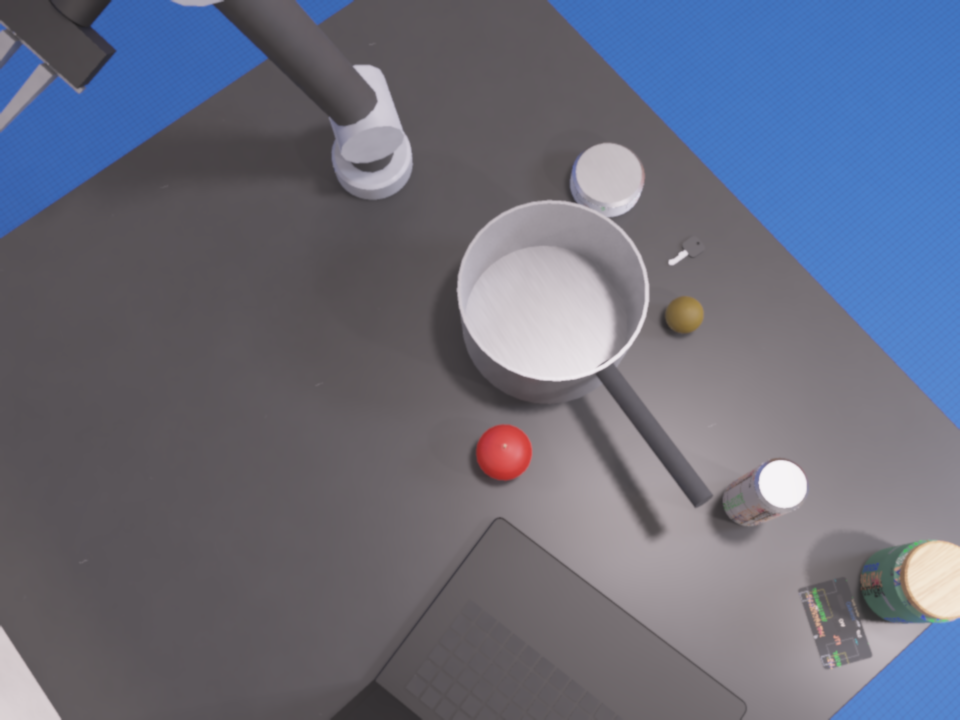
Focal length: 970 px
Depth of the card at (835, 623) from the viewer?
a: 1028 mm b: 475 mm
a
How much is the distance from the card at (835, 623) to the jar at (914, 582)?
a: 124 mm b: 76 mm c: 201 mm d: 325 mm
a
I'd like the distance from the camera to the point at (737, 627).
a: 585 mm b: 1028 mm
b
Work out which of the jar at (914, 582) and the can at (607, 178) is closer to the camera.
a: the jar b: the can
a
How far is the point at (494, 543) from me, looking through this camera?
a: 1040 mm b: 385 mm c: 1709 mm d: 633 mm
a
Compared with the point at (33, 268), is the point at (910, 680) farther from the camera?
a: Yes b: No
a
For the point at (941, 88) and the point at (208, 395), whose distance to the camera is larger?
a: the point at (208, 395) b: the point at (941, 88)
b
Give me the range from the camera to the point at (947, 626).
a: 616 mm b: 348 mm c: 1088 mm d: 1924 mm
d
